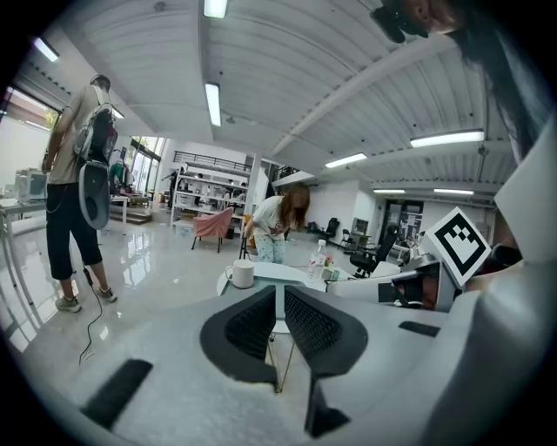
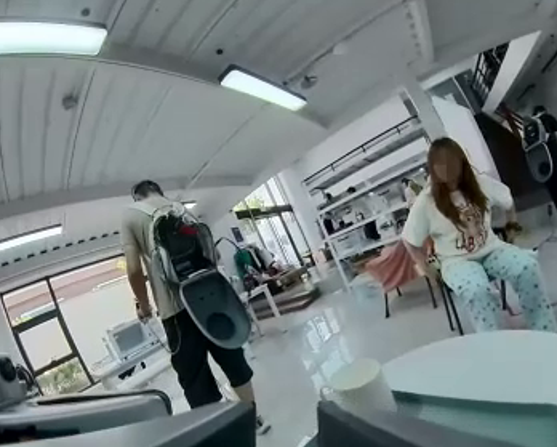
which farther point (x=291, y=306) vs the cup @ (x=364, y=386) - point (x=291, y=306)
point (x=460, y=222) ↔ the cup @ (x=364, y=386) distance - 3.9 ft
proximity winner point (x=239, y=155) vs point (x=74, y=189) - point (x=74, y=189)
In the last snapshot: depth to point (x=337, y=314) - 9.7 ft
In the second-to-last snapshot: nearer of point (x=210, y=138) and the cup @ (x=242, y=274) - the cup @ (x=242, y=274)
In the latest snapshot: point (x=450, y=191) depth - 3.7 ft
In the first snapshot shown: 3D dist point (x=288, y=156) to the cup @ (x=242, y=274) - 14.6 ft
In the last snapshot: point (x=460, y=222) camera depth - 3.6 ft
